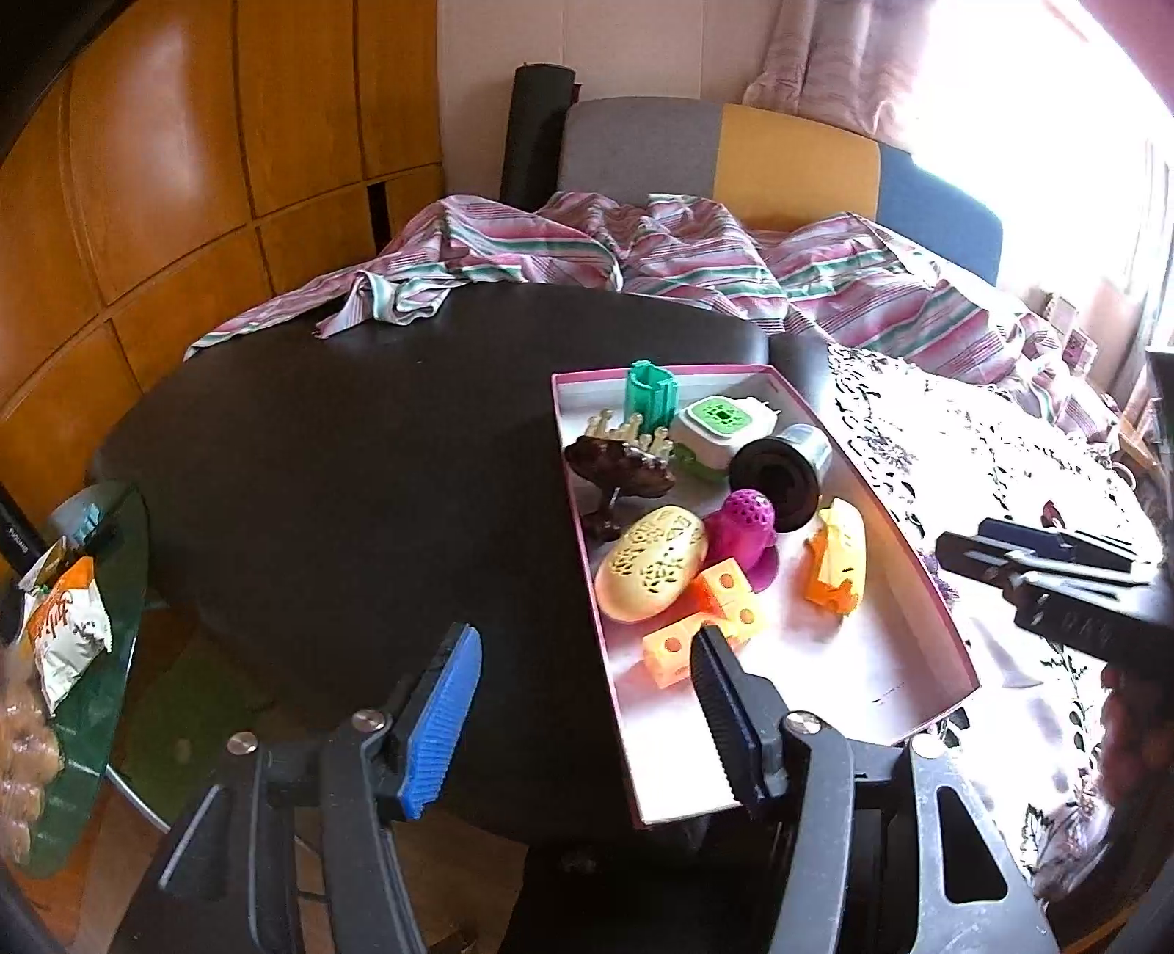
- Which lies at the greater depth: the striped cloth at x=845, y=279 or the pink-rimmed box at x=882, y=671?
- Probably the striped cloth.
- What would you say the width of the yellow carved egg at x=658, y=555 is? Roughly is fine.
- I'd say 4 centimeters.
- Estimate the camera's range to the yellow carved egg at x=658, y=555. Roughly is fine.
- The yellow carved egg at x=658, y=555 sits about 21 centimeters away.
